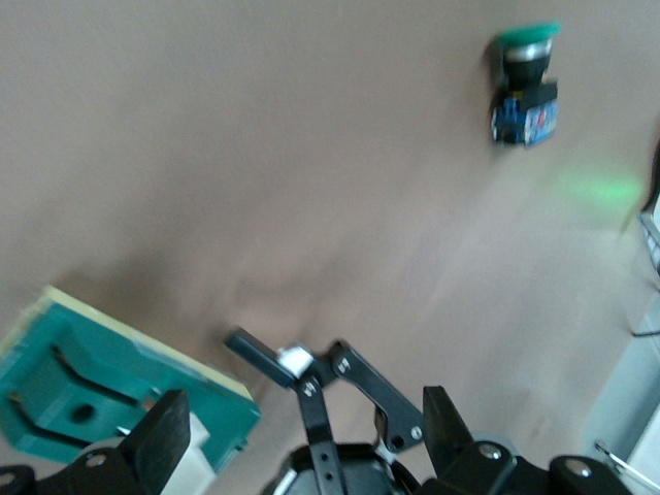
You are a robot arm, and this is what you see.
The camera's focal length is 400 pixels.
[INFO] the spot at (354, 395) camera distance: 29 centimeters
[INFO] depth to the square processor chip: square processor chip not visible
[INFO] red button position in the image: can't see any red button
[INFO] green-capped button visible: yes
